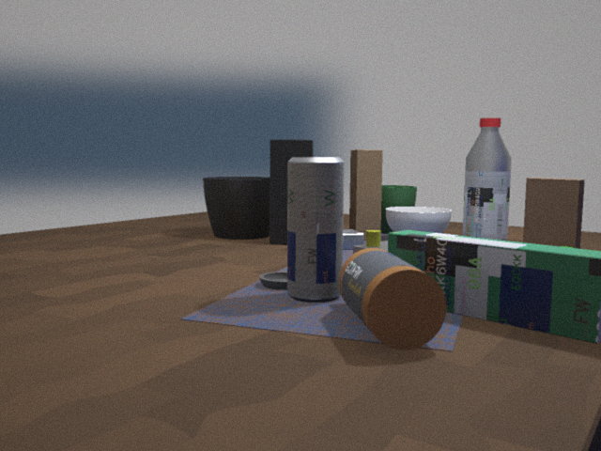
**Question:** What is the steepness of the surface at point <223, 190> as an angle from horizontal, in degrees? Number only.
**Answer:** 86

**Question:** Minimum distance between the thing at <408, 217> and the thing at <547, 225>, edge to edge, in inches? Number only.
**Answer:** 6.7

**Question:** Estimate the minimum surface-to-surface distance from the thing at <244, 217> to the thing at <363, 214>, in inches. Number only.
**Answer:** 4.6

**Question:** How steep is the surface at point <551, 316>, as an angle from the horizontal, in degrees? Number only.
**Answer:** 90

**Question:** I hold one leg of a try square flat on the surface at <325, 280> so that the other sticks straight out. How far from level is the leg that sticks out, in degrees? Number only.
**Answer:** 0

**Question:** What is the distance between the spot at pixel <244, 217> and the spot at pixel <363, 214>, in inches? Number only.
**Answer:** 7.5

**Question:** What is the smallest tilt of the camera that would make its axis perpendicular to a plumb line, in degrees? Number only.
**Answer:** 7

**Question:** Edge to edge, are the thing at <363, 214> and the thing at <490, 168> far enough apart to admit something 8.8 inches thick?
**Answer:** nope

